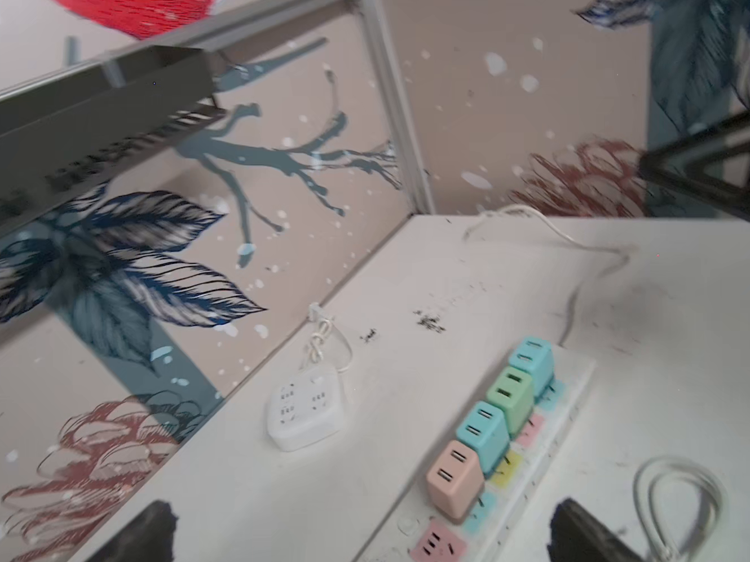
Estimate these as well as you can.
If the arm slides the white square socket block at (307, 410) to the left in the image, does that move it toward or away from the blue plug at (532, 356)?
away from
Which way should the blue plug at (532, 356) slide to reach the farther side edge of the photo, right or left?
left
